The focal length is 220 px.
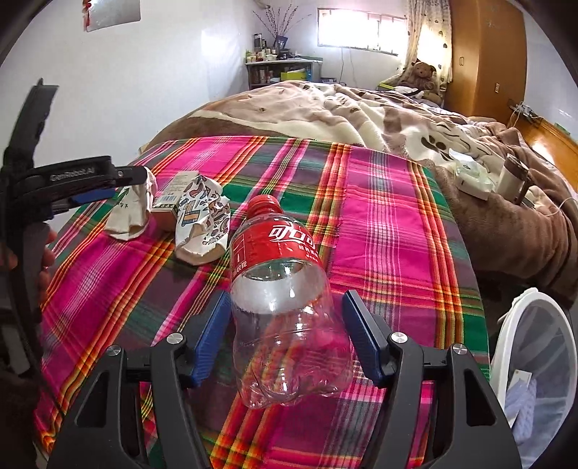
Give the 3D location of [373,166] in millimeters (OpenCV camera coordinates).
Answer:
(132, -109, 296)

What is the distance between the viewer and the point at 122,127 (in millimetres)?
884

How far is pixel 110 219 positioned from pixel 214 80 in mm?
1846

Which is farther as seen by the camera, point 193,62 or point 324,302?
point 193,62

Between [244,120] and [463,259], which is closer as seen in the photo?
[463,259]

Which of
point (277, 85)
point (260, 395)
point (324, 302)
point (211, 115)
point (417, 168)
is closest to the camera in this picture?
point (260, 395)

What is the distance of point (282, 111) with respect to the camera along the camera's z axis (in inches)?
25.97

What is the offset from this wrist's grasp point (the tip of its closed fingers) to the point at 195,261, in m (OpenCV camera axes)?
(-0.076, -0.019, 0.049)

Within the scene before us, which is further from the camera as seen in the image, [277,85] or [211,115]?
[277,85]

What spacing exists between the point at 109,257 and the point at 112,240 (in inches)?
1.13

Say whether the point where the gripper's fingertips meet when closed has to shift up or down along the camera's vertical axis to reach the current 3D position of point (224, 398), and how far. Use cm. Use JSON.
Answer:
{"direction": "down", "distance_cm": 6.3}

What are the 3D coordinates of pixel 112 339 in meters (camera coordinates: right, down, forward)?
(-0.143, 0.083, 0.131)

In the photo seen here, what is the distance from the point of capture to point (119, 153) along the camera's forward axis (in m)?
0.939

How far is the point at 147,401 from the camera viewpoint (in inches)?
4.00

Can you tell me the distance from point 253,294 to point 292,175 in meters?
0.204

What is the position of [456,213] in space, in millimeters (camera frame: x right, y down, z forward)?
(370, -59, 368)

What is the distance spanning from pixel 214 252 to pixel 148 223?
0.097 meters

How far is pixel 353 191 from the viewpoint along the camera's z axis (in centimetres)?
24.8

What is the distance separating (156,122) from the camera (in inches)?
43.69

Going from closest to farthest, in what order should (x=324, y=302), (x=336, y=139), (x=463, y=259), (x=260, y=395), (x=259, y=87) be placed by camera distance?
(x=260, y=395) → (x=324, y=302) → (x=463, y=259) → (x=336, y=139) → (x=259, y=87)

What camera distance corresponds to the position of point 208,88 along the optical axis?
1433mm

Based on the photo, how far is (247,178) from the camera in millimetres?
280

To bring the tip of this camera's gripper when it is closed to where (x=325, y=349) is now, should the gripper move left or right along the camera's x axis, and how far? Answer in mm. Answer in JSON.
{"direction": "right", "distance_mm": 18}

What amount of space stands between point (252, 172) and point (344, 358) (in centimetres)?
25.4

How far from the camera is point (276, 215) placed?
14.6cm

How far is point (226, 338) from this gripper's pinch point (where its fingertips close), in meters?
0.052

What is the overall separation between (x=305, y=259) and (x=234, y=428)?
0.372 feet
